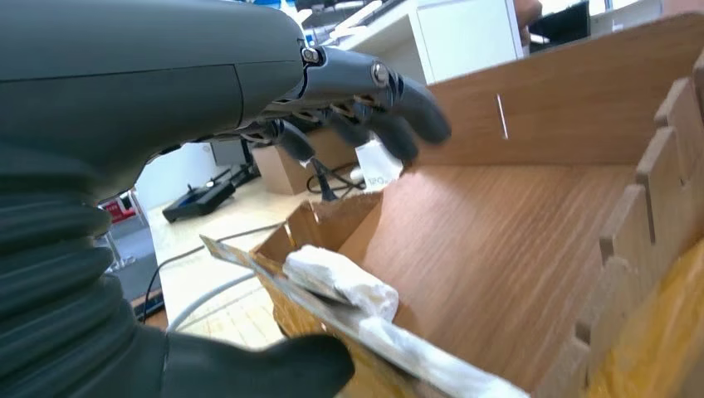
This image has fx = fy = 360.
[request] Work out which of the spot at (x=672, y=351) and the spot at (x=591, y=46) is closer to the camera.
[reply] Going with the spot at (x=672, y=351).
